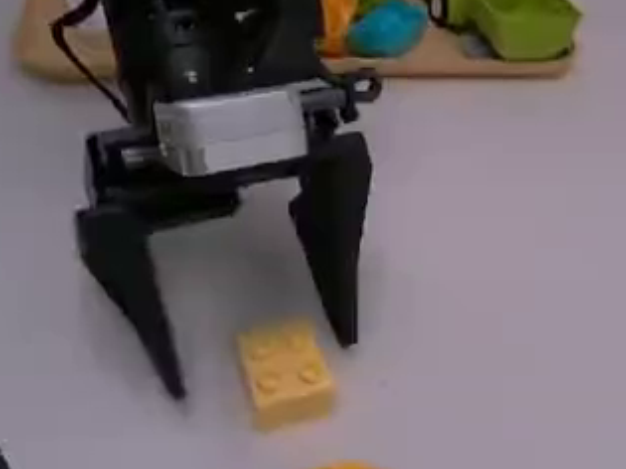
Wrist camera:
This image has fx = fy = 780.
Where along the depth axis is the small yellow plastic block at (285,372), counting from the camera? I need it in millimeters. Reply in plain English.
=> From the lens, the small yellow plastic block at (285,372) is about 311 millimeters away.
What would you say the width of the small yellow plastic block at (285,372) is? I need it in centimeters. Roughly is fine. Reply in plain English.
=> The small yellow plastic block at (285,372) is approximately 3 centimeters in width.
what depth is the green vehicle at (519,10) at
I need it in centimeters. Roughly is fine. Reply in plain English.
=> In this image, the depth of the green vehicle at (519,10) is roughly 55 centimeters.
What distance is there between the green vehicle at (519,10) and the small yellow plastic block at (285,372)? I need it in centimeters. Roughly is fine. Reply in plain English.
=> In the real scene, the green vehicle at (519,10) and the small yellow plastic block at (285,372) are separated by 34 centimeters, point to point.
